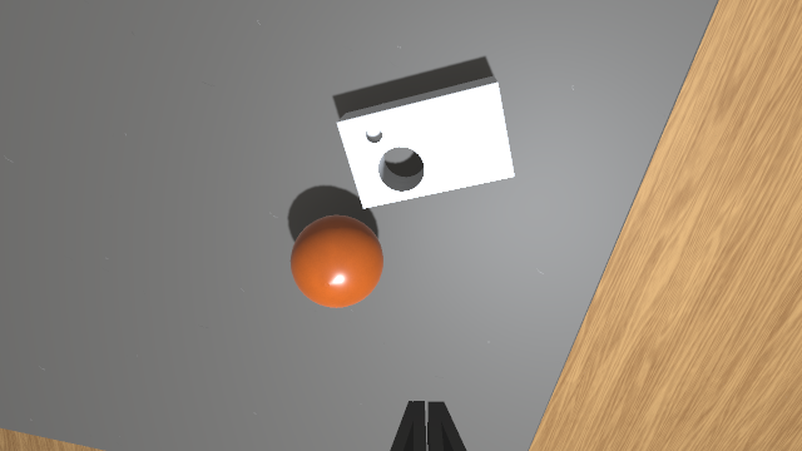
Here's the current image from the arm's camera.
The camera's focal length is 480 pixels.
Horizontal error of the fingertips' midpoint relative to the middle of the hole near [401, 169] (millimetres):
28
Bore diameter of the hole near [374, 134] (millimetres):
11
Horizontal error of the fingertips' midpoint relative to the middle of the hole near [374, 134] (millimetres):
45
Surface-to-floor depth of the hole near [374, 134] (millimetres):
8
